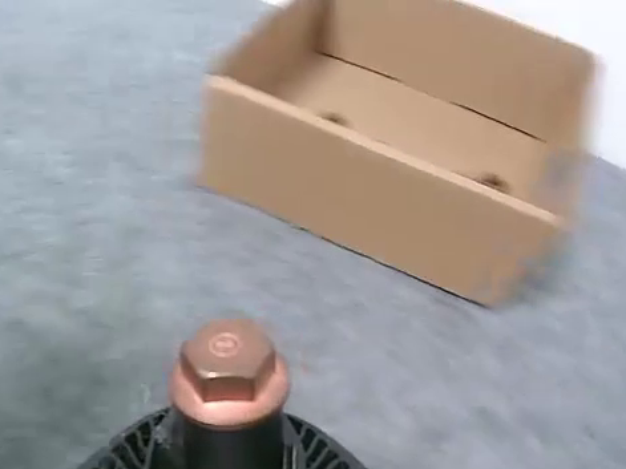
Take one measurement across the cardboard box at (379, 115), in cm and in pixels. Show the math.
Real span ≈ 19.7 cm
Edges: (227, 54), (576, 194)
Apparent span = sqrt((576 - 227)^2 + (194 - 54)^2) = 376 px
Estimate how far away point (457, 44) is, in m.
0.423
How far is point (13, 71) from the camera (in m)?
0.381
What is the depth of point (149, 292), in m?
0.299
